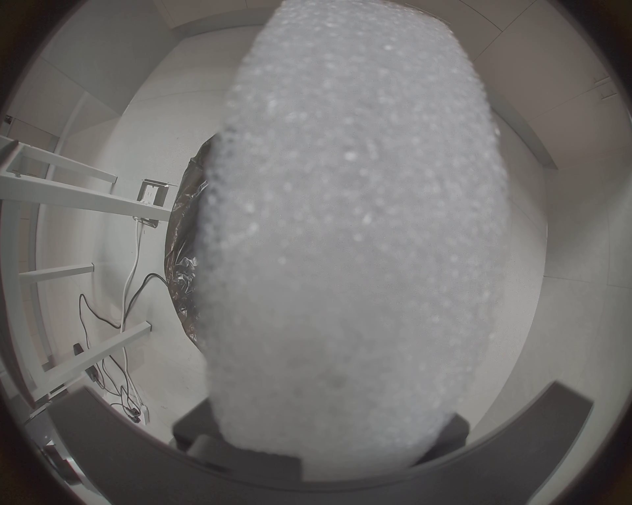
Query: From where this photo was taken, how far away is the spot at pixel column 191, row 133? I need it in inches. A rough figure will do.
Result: 13 inches.
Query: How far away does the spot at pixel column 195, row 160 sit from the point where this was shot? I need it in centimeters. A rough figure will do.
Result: The depth is 11 centimeters.
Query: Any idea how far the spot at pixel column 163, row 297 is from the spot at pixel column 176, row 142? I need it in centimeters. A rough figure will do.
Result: Best guess: 42 centimeters.
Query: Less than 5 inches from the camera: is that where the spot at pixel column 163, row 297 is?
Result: No
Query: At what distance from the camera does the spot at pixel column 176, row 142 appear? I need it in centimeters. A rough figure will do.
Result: Estimated at 34 centimeters.
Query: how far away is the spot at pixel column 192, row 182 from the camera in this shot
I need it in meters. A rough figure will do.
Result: I'd estimate 0.11 meters.
